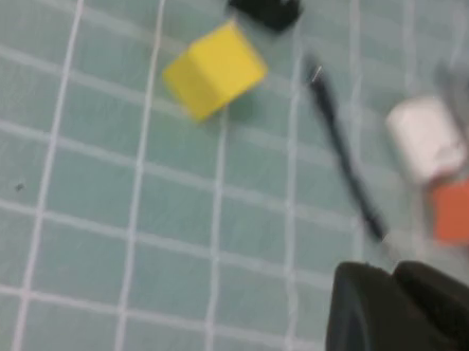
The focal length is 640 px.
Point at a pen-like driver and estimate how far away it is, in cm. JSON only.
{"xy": [341, 161], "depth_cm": 41.7}
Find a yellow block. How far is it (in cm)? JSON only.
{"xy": [213, 71], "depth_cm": 34.7}
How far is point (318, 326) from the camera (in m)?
0.370
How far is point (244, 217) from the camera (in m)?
0.373
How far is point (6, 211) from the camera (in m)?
0.313
